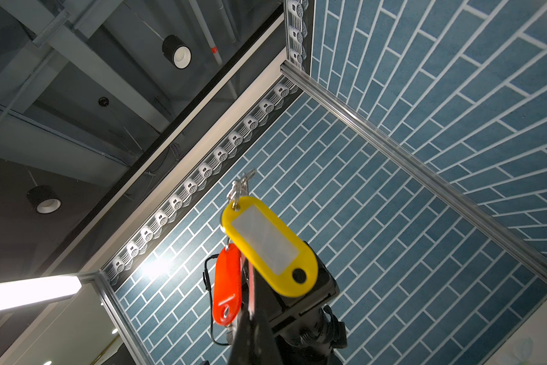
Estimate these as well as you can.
Left or right of the gripper: the red tag located at (227, 285)?
Answer: Pretty sure it's left.
Check the distance from my fingertips to the yellow tag located at (267, 242).
Answer: Distance is 65 mm.
Would a 30 mm advance of the TCP along its approach vector fall short of the red tag located at (227, 285)?
Answer: Yes.
